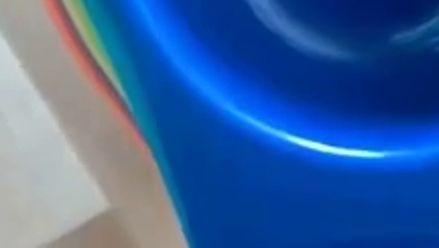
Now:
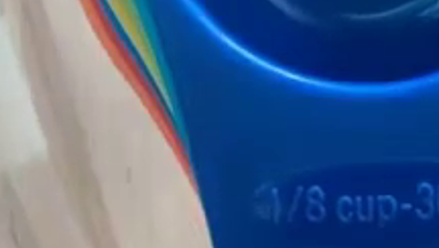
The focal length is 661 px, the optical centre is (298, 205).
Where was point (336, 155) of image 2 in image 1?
moved
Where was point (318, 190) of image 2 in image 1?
moved
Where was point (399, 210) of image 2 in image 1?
moved
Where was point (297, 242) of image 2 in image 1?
moved
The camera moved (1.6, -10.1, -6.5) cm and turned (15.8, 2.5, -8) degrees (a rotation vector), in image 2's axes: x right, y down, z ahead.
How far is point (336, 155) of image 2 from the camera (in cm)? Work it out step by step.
Match in image 1: it moved, so can't triangulate
Depth ≈ 6.7 cm
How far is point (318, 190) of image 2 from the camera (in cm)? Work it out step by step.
Match in image 1: it moved, so can't triangulate
Depth ≈ 6.8 cm
